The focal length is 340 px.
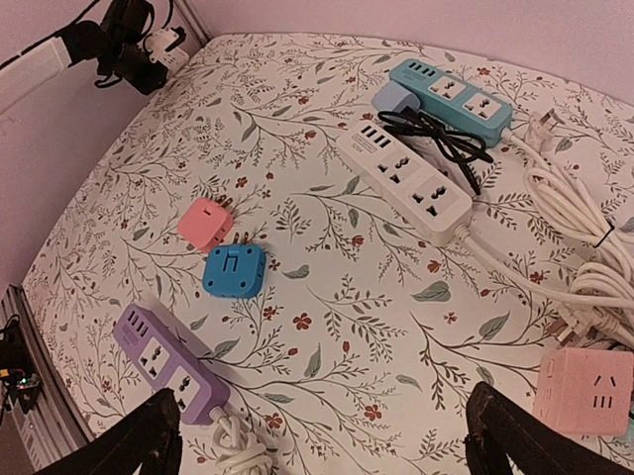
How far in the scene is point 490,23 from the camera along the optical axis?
0.347 metres

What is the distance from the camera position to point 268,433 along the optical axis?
264mm

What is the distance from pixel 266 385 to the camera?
0.286m

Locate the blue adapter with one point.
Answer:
[235, 270]

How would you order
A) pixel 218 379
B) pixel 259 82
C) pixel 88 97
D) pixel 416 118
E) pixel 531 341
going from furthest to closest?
pixel 88 97 → pixel 259 82 → pixel 416 118 → pixel 218 379 → pixel 531 341

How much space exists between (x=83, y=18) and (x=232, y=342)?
672 mm

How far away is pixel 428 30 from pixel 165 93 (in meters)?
0.516

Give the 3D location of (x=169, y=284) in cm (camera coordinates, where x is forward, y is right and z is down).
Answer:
(37.4, -17.7, 5.8)

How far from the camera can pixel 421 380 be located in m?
0.250

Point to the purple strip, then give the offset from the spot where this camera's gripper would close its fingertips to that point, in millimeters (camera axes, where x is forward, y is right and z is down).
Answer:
(169,361), offset (199, -146, 70)

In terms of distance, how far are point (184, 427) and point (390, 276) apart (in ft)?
0.835

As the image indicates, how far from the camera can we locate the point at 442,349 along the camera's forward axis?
0.841ft

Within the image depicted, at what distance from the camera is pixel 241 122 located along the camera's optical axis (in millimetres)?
472

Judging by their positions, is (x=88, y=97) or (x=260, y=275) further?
(x=88, y=97)

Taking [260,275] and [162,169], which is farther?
[162,169]

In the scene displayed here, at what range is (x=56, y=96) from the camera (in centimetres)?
48.9

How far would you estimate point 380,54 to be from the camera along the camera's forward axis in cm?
45.4

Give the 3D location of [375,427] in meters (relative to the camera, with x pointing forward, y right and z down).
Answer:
(0.243, 0.047, 0.156)

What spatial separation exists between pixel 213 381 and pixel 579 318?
31.7 cm

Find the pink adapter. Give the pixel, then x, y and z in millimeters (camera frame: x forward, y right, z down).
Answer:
(209,223), at (376, -125, -15)
